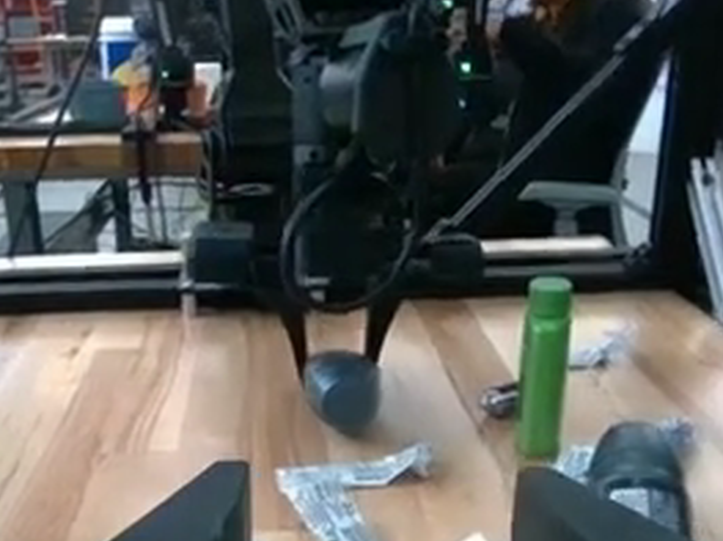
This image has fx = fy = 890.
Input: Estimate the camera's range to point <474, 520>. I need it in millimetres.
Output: Point <474, 520> sits about 374 mm away.
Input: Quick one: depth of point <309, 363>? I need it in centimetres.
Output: Point <309, 363> sits about 48.5 cm away.
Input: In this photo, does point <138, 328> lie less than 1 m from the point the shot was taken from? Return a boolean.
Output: True
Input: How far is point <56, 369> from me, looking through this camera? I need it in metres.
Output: Around 0.519 m.
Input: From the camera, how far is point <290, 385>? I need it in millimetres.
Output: Estimated at 496 mm.
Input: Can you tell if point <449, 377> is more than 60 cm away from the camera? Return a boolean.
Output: False
